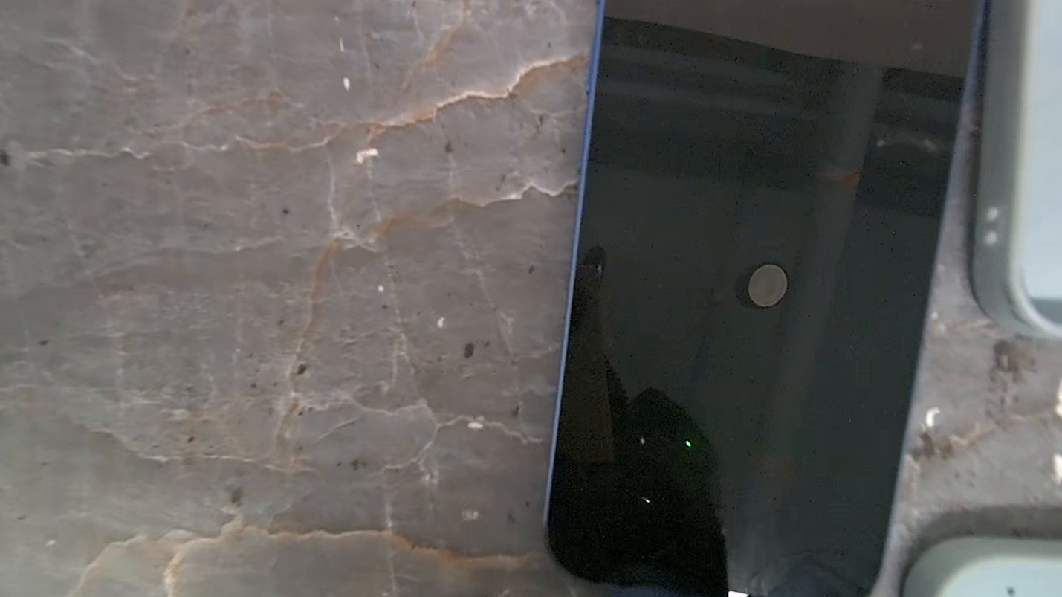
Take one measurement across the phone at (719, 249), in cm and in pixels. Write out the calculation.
Actual span ≈ 7.1 cm
Edge pixels: (577, 233), (930, 274)
Apparent span = sqrt((930 - 577)^2 + (274 - 233)^2) = 355 px
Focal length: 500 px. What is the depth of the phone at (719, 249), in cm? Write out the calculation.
Distance = focal length * actual span / apparent span = 500 * 7.1 / 355 = 10.0 cm
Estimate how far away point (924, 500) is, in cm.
11.0
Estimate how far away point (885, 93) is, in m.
0.098
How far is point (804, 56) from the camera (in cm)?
9.9
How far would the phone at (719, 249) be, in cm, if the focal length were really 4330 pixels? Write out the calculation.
Distance = focal length * actual span / apparent span = 4330 * 7.1 / 355 = 86.6 cm
